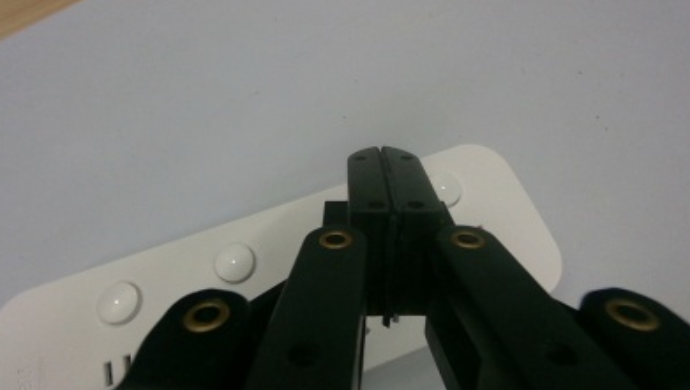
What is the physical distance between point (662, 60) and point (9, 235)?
360 mm

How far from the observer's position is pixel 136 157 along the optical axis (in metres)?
0.199

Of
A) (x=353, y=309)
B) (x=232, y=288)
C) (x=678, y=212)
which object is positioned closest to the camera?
(x=353, y=309)

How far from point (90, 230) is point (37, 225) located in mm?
27

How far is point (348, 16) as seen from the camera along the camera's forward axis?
0.786ft

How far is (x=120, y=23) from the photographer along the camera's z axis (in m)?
0.240

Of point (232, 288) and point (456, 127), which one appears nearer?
point (232, 288)

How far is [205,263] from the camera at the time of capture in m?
0.142

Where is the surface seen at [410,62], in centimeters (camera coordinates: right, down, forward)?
(3.8, -7.7, 22.3)

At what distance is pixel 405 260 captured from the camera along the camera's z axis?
83mm

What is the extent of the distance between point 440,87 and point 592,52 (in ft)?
0.318

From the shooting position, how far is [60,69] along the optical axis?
0.225 meters

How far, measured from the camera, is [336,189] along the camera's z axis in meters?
0.154

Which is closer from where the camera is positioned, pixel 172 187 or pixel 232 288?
pixel 232 288

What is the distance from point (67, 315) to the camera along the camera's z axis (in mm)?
136

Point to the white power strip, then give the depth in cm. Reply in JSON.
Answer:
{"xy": [509, 225], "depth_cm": 14.5}

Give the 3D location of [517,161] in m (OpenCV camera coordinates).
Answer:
(0.089, -0.017, 0.194)

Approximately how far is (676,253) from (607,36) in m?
0.136
